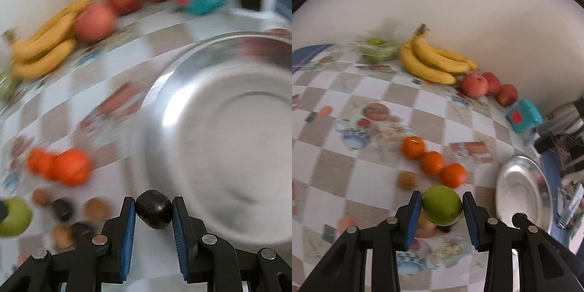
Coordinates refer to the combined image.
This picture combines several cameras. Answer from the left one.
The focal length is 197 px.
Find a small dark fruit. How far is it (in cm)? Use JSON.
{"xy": [153, 215], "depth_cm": 11.2}
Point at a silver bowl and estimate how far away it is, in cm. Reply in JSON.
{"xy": [273, 141], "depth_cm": 15.6}
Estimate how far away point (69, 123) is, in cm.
25.1
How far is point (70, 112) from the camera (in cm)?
25.8
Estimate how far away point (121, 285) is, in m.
0.158
